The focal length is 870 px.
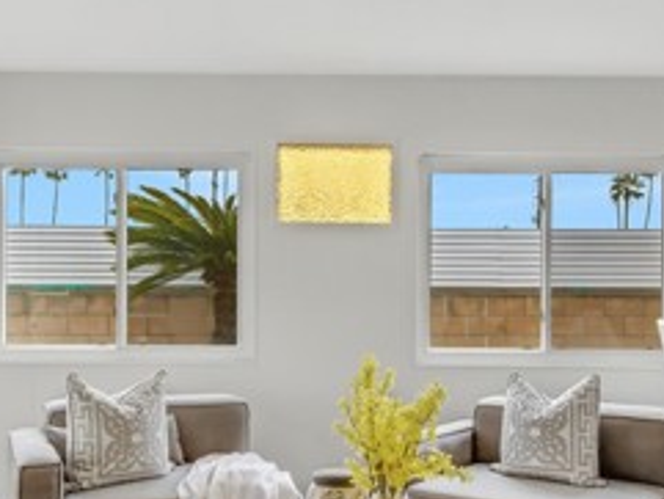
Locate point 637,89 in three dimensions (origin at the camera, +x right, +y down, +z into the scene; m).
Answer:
(1.69, -0.87, 4.94)

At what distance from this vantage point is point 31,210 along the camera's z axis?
5.01 metres

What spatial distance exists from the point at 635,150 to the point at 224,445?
2.76 metres

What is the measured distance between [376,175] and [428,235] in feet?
1.53

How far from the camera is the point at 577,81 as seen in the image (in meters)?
4.94

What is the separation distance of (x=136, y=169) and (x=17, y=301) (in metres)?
1.01

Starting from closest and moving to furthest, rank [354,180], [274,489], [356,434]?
[356,434] → [274,489] → [354,180]

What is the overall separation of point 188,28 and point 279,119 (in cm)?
90

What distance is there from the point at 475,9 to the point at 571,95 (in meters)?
1.30

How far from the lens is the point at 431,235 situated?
5.01 metres

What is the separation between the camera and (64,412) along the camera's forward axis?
3902 millimetres

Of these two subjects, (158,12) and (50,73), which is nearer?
(158,12)

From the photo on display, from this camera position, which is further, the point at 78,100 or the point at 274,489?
the point at 78,100

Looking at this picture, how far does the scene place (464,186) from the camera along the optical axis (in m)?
5.05

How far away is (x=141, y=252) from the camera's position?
5003 mm

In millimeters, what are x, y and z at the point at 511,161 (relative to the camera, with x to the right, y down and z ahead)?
(1014, -486, 5025)

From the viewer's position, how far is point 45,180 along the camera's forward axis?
502 centimetres

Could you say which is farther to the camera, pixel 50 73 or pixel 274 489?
pixel 50 73

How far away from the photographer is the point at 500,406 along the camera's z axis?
4.05m

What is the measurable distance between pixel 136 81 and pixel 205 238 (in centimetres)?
93

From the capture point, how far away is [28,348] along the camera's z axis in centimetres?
489

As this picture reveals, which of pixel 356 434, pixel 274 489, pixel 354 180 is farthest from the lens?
pixel 354 180

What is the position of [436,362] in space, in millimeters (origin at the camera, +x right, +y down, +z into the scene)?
(581, 636, 4822)
